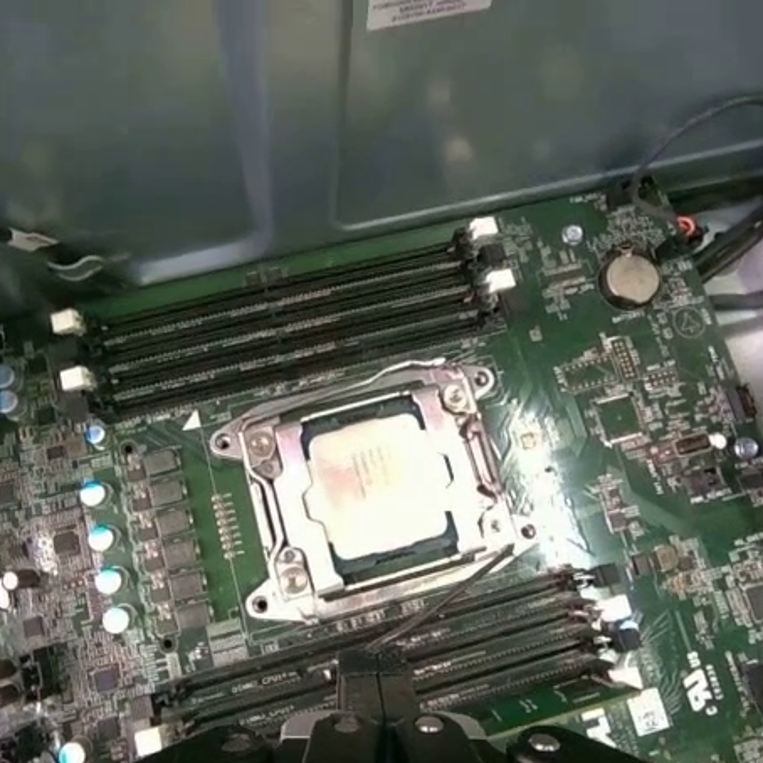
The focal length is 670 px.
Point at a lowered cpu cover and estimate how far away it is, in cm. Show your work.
Position in the image: (469, 441)
Endpoints: (258, 520), (494, 456)
Size in the image = sqrt((494 - 258)**2 + (520 - 456)**2) = 245 px
Physical size ~ 8.3 cm
Distance from the camera = focal length * physical size / size in the image = 670 * 8.3 / 245 = 22.7 cm
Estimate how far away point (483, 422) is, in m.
0.237
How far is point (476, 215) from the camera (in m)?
0.257
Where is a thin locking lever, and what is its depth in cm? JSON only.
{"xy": [452, 592], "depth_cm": 22.2}
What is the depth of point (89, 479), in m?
0.226
